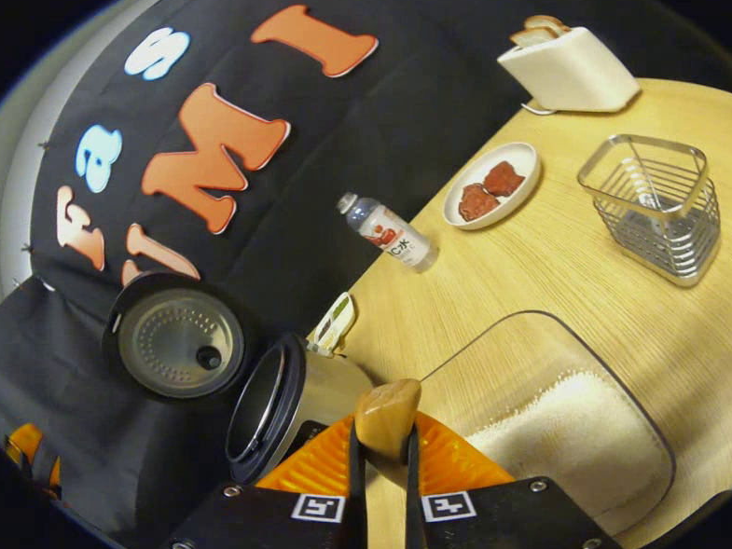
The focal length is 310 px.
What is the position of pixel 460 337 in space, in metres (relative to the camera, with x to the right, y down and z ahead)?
(0.115, 0.088, 0.345)

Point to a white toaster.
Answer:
(569,67)

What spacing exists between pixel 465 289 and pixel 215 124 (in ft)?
2.260

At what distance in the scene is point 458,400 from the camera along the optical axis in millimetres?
277

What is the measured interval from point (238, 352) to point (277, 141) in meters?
0.529

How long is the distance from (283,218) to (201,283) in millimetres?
391

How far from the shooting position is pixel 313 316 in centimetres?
91.0

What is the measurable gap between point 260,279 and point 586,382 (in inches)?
31.86

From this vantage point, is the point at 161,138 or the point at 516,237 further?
the point at 161,138

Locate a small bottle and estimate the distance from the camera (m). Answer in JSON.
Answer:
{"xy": [387, 230], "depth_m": 0.481}

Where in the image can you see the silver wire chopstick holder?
[656, 207]

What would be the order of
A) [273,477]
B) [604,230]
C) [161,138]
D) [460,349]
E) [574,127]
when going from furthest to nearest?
[161,138] > [574,127] > [460,349] > [604,230] > [273,477]

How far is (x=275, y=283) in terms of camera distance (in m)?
0.832

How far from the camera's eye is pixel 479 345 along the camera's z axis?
307 mm

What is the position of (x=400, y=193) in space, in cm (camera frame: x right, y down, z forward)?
(8.4, -22.8, 71.0)

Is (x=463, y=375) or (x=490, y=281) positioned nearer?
(x=463, y=375)

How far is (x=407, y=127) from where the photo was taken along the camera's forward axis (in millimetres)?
619

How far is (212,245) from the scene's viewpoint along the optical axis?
0.747 m

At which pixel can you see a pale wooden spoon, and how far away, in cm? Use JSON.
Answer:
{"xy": [387, 418], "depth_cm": 10.4}

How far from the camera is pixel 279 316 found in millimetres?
907

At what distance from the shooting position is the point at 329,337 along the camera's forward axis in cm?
68.7
